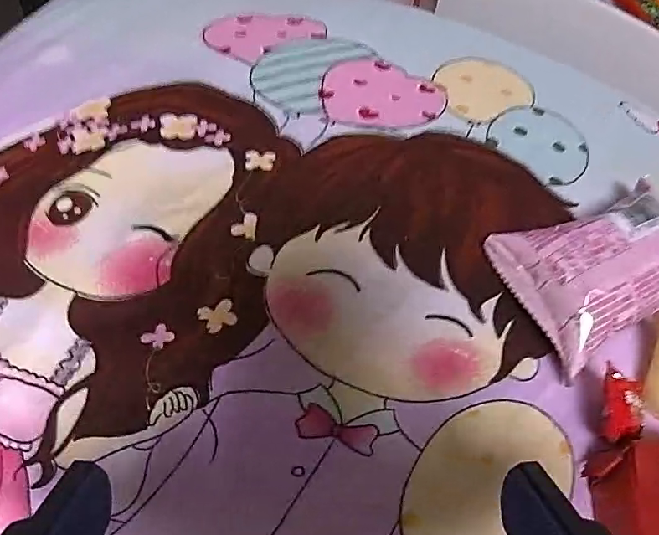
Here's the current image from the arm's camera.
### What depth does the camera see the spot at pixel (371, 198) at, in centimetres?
approx. 21.6 cm

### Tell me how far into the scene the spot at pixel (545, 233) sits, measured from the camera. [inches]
approx. 7.5 in

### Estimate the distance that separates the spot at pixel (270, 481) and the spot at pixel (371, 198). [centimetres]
approx. 12.2 cm

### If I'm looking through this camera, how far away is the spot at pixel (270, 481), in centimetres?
approx. 15.2 cm

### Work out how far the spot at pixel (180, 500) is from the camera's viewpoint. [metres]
approx. 0.146 m

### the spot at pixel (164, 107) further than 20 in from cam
nope

